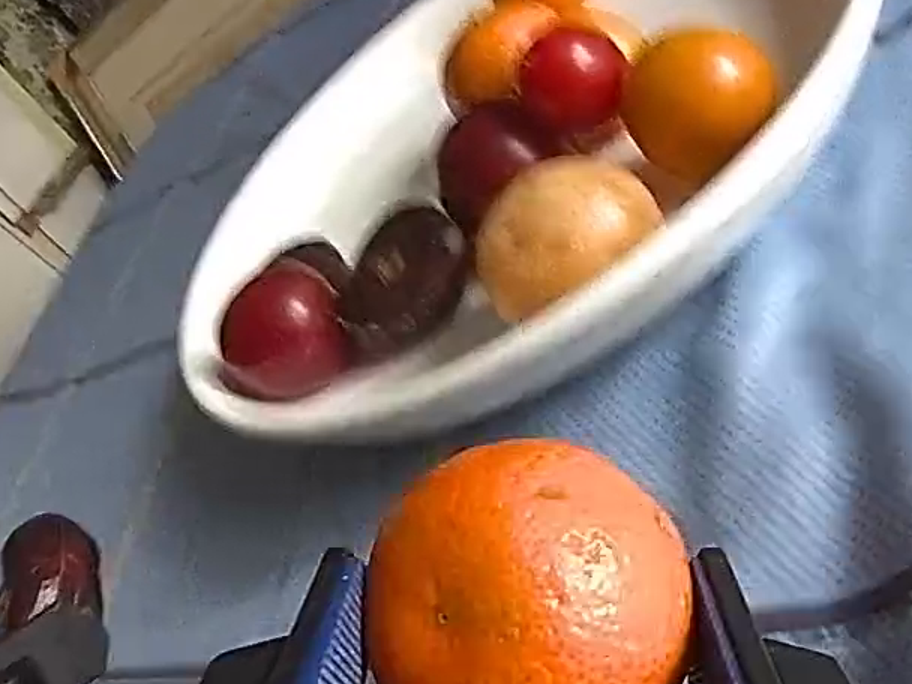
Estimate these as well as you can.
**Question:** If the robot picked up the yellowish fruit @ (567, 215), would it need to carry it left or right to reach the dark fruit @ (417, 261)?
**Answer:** left

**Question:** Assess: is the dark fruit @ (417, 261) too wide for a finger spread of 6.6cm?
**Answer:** nope

